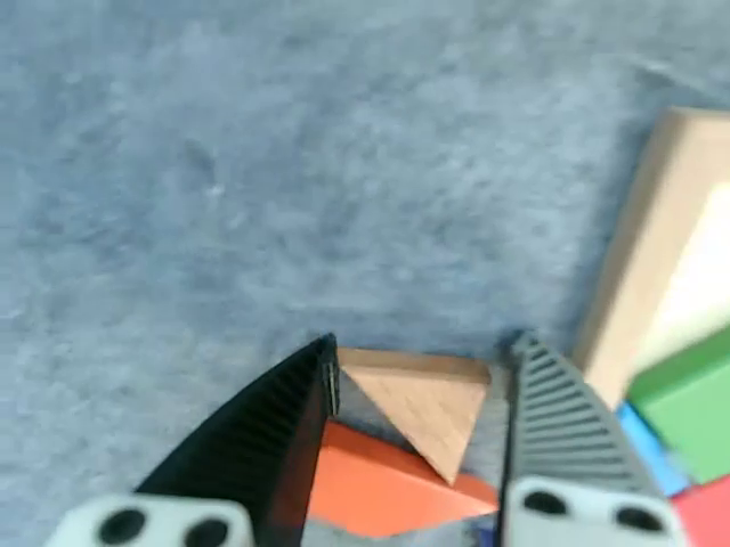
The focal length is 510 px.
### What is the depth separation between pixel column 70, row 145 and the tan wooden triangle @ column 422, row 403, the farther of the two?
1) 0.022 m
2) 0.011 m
1

